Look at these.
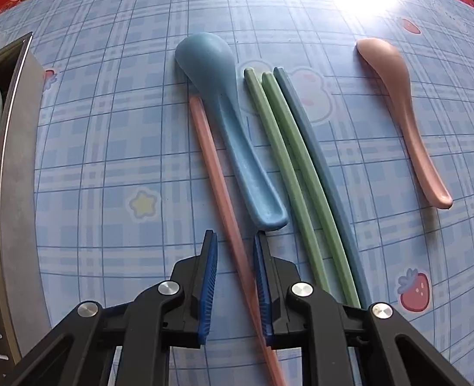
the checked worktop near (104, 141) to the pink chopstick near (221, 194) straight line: 3.1 in
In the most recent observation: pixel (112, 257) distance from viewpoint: 5.0 in
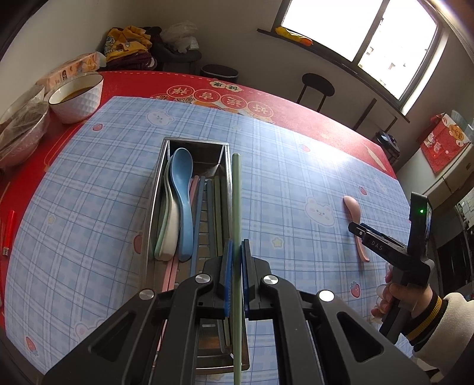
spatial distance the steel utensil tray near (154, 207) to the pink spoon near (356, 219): 13.2 in
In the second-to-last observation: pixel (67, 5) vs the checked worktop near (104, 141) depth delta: 1.8 in
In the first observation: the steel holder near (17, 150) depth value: 4.6 in
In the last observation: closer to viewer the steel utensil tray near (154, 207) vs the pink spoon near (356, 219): the steel utensil tray
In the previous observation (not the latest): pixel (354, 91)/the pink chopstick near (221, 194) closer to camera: the pink chopstick near (221, 194)
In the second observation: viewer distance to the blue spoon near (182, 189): 8.7 in
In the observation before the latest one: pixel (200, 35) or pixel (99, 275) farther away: pixel (200, 35)
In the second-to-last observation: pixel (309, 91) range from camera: 6.3 in
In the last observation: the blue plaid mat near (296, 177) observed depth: 12.6 in
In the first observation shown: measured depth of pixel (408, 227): 5.4 in
